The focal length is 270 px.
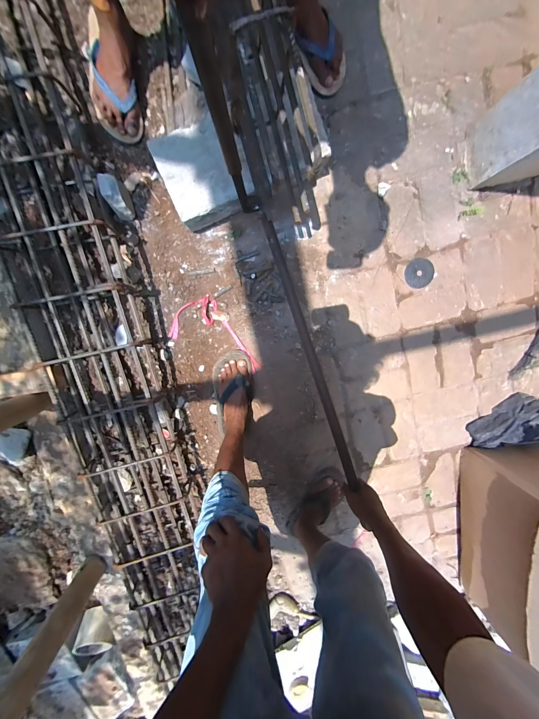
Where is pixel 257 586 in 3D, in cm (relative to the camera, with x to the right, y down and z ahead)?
(-1.8, 35.2, 41.3)

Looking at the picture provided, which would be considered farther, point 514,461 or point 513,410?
point 513,410

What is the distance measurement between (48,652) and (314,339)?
1.01 m

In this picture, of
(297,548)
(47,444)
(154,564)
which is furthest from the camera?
(297,548)

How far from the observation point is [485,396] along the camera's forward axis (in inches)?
35.55

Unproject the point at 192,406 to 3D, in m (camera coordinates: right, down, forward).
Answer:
(-0.241, 0.146, 0.835)

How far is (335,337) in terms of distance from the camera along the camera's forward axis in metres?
0.84

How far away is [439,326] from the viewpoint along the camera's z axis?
0.85 metres

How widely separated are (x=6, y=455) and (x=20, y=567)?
0.42 m

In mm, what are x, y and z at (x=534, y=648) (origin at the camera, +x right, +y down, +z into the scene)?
(614, 670, 618)

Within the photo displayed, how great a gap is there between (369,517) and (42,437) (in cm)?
88.6

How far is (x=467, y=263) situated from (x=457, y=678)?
36.56 inches

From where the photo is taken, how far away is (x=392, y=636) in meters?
0.44

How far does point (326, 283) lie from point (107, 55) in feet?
2.46

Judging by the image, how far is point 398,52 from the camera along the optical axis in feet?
2.37

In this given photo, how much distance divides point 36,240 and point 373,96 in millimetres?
979

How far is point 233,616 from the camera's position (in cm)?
37.0

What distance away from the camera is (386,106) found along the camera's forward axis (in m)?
0.75

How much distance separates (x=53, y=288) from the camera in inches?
28.91

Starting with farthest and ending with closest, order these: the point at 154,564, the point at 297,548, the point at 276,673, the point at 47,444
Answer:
the point at 297,548, the point at 154,564, the point at 47,444, the point at 276,673

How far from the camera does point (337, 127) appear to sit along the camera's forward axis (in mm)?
743

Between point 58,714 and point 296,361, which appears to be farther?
point 58,714

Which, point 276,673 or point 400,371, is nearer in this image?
point 276,673
